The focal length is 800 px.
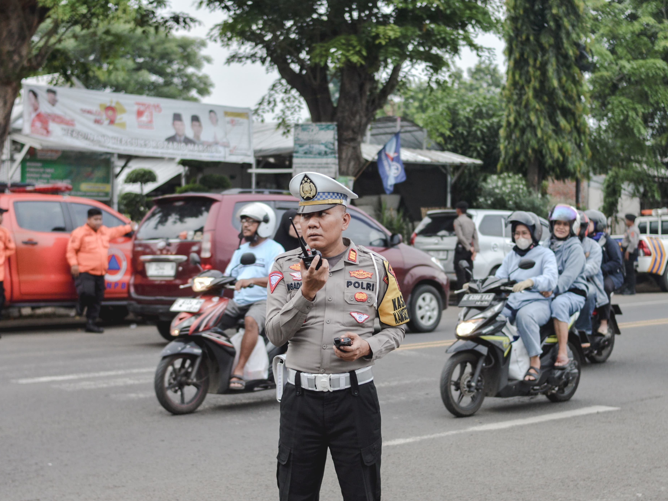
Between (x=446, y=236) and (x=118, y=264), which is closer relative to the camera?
(x=118, y=264)

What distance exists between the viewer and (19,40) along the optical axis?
14.3 meters

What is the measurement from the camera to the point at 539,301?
694 cm

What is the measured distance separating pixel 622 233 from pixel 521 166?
10.5m

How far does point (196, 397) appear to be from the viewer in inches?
267

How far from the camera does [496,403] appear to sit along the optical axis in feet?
23.8

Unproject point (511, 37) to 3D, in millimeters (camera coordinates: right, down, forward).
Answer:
(5122, -6144, 22987)

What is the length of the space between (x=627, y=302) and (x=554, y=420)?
1145 centimetres

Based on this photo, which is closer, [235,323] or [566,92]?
[235,323]

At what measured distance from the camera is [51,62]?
16068mm

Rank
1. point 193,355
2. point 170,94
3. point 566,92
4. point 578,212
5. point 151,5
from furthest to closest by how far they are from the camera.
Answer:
point 170,94 > point 566,92 > point 151,5 > point 578,212 > point 193,355

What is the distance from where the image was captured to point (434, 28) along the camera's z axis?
54.6ft

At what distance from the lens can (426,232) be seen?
1675cm

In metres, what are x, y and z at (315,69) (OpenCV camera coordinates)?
(-0.42, -4.16, 18.42)

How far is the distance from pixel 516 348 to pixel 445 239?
31.9 ft

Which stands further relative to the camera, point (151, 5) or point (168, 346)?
point (151, 5)

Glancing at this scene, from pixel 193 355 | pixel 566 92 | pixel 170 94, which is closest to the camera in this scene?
pixel 193 355

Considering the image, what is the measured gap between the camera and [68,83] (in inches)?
668

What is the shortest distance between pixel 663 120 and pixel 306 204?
2865 cm

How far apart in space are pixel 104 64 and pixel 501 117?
43.3ft

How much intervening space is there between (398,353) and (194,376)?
3828 mm

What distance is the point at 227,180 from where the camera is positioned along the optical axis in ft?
72.3

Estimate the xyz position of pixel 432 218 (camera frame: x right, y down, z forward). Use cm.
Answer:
(208, -68, 1684)
